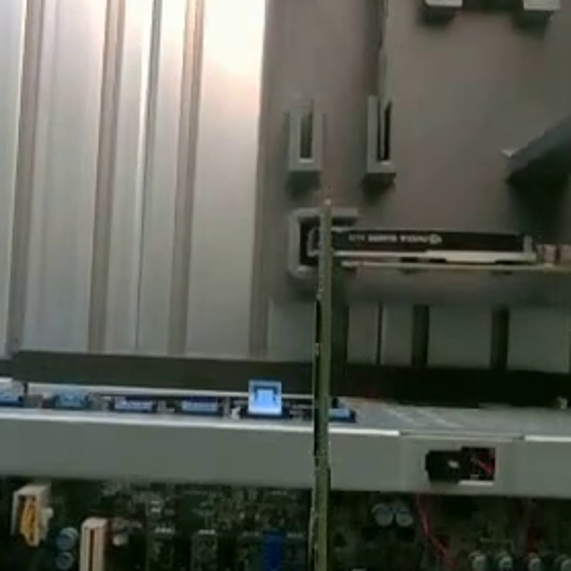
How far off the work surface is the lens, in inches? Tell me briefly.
The camera is at 15.2 inches.
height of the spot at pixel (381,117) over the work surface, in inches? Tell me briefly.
It's 0.7 inches up.
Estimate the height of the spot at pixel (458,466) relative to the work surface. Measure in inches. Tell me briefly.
Its height is 6.1 inches.
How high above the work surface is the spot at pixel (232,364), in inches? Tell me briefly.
It's 0.0 inches up.
